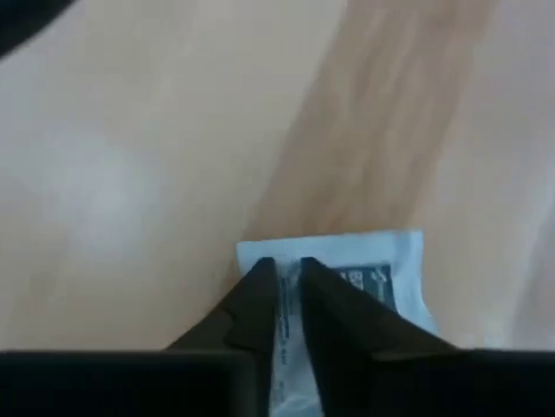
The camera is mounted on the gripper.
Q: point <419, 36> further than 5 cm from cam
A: Yep.
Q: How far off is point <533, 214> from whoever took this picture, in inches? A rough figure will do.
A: Looks like 5 in.
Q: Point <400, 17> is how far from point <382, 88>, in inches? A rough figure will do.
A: Looks like 1 in.
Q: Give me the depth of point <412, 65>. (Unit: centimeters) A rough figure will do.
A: About 12 cm from the camera.
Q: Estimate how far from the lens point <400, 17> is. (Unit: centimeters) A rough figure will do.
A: I'd estimate 12 cm.
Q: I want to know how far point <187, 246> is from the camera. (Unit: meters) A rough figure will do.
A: I'd say 0.11 m.
